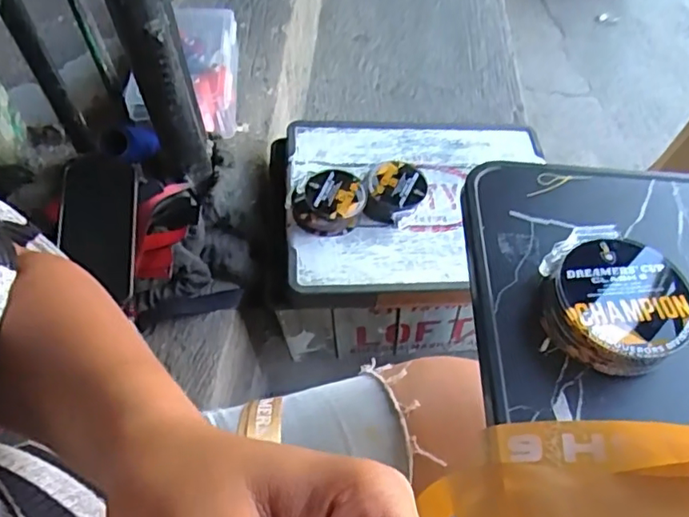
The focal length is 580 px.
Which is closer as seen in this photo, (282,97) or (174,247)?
(174,247)

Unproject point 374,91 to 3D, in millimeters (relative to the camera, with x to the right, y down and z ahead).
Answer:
(63, -340, 1177)

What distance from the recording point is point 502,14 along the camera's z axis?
126.2cm

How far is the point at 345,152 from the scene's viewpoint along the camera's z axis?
0.796m

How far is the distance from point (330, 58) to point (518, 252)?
0.983m

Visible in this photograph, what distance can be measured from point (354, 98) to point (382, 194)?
1.638 ft

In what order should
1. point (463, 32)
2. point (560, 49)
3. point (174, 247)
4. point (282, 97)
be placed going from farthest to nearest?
point (560, 49) > point (463, 32) > point (282, 97) > point (174, 247)

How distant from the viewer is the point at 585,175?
39.1 cm

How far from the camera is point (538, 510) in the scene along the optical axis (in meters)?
0.249

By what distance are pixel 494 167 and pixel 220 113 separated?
0.553 m

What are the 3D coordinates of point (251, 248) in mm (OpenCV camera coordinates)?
(-115, -13, 729)

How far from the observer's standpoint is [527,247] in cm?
35.1

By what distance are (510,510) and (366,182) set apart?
503 millimetres

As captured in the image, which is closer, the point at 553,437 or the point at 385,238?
the point at 553,437

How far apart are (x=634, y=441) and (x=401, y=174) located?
51.0 centimetres

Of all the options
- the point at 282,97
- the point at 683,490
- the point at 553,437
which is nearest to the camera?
the point at 683,490

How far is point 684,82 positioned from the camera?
1534mm

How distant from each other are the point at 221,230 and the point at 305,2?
0.573 m

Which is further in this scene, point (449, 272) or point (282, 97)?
point (282, 97)

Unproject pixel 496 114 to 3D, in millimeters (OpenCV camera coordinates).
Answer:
(296, -281, 1107)

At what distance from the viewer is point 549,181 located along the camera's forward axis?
38.4 centimetres

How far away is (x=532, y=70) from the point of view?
153.1 centimetres

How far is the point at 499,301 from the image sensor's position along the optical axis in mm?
328
